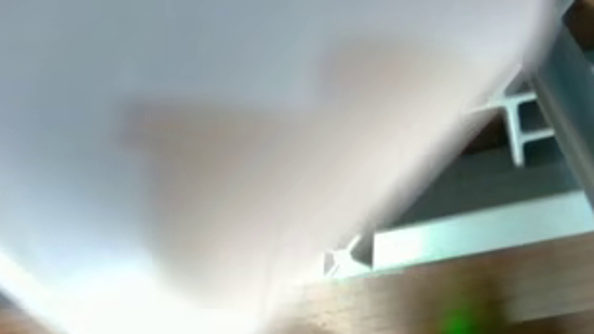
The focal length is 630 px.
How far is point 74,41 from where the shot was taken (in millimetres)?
93

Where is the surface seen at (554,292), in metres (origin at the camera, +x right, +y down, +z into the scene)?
(0.104, 0.050, 0.243)

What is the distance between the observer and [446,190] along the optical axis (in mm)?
196

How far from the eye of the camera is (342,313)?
26.0 centimetres

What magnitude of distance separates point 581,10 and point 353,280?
12.9cm

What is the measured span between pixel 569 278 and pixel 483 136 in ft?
0.263

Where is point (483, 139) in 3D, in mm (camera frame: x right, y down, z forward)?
(61, -9, 202)

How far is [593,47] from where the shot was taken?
0.187m

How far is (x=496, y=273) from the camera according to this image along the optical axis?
9.46 inches

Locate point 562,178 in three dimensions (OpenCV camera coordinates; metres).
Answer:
(0.080, 0.003, 0.185)

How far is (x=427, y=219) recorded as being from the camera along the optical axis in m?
0.191

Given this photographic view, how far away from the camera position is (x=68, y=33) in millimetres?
93

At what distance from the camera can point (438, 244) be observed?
0.194 metres

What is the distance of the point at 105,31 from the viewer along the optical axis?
9.3 cm
